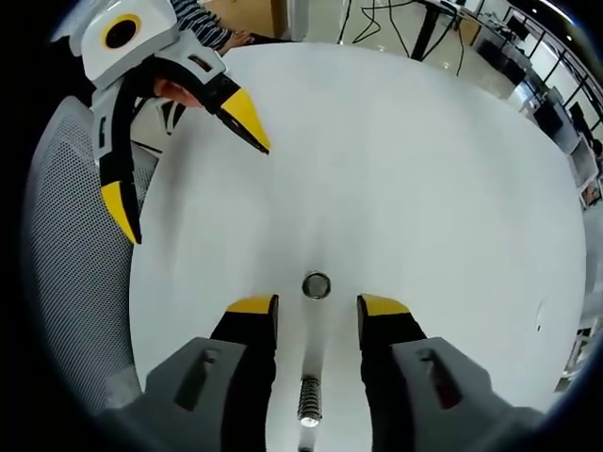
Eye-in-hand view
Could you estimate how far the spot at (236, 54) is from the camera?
0.279 metres
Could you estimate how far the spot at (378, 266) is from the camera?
0.157 metres
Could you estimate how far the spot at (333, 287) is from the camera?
0.152 metres
